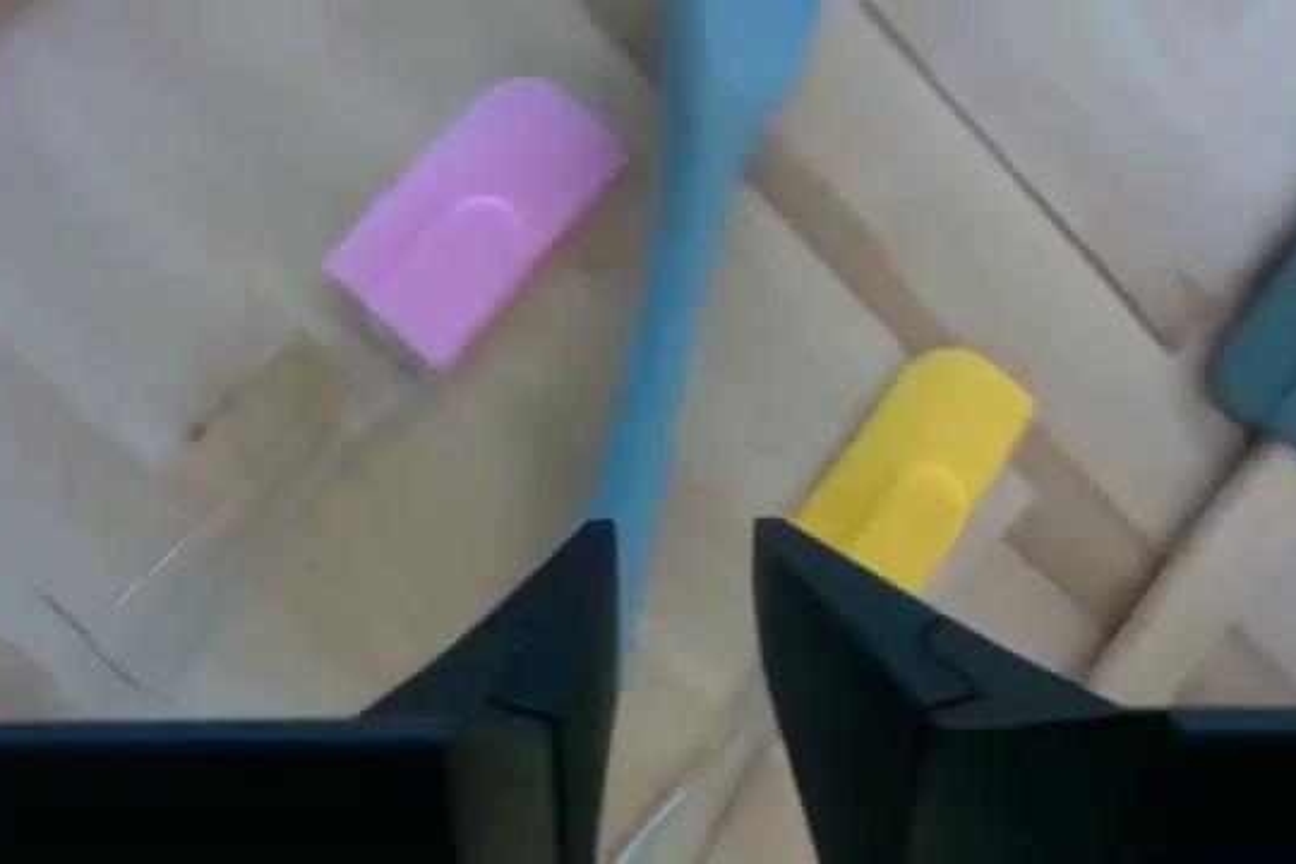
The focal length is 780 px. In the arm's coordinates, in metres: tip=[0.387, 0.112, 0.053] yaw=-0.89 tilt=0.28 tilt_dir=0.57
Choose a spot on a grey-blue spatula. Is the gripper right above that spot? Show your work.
Grey-blue spatula: at (666, 313)
Where the gripper would land: (665, 492)
Gap right in the picture ≈ -0.001 m
Gap up in the picture ≈ 0.038 m
Picture right, in the arm's axes = (cos(yaw), sin(yaw)) = (cos(-0.89), sin(-0.89)) = (0.629, -0.777)
Picture up, in the arm's axes = (-sin(yaw), cos(yaw)) = (0.777, 0.629)
Move = gap right × picture right + gap up × picture up = -0.001 × (0.629, -0.777) + 0.038 × (0.777, 0.629) = (0.029, 0.025) m
New position = tip + move = (0.387, 0.112) + (0.029, 0.025) = (0.416, 0.137) m
Distance to move = √(0.029² + 0.025²) = 0.038 m
Lined up (within 0.02 m)? 0.038 ≥ 0.02, so no
